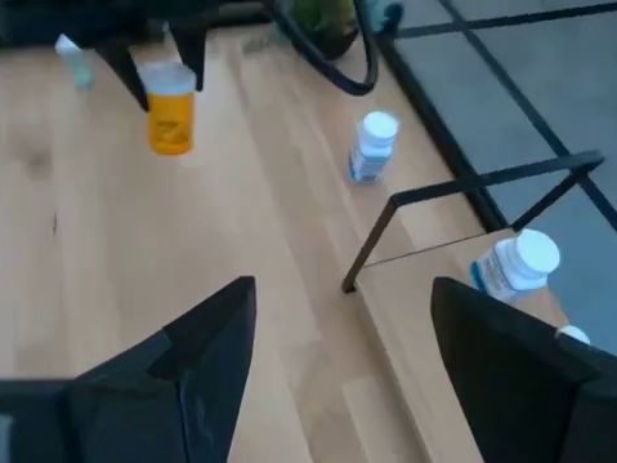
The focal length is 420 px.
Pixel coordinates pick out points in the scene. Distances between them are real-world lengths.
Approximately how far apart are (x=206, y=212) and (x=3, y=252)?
0.21 metres

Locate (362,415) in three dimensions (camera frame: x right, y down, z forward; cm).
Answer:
(5.1, 17.5, 39.5)

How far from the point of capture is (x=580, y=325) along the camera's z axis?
4.580 feet

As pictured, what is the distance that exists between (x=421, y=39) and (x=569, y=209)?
3.467ft

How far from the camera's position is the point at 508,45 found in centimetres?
210.4

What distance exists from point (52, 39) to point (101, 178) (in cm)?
25.6

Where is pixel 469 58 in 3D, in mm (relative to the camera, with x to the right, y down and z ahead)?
(785, -843, 2030)

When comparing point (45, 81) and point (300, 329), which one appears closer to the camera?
point (300, 329)

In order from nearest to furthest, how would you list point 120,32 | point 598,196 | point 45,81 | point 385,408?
point 120,32 → point 385,408 → point 45,81 → point 598,196

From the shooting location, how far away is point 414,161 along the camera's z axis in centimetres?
55.9

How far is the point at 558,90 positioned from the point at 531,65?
0.19 m

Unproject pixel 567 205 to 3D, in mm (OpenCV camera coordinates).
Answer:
(1019, -102, 1644)

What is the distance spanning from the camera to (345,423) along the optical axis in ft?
1.28

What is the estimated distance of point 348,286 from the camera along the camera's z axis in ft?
1.45

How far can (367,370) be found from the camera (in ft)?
1.36

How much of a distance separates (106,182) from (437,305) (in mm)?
464

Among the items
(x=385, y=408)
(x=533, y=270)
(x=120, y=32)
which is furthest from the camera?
(x=385, y=408)

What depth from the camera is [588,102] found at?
77.86 inches

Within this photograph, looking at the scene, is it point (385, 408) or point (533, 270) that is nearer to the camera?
point (533, 270)

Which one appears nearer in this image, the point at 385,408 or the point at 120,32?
the point at 120,32

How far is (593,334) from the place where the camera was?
138.7 centimetres

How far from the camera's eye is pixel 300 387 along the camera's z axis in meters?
0.40

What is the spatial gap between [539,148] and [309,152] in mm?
1607
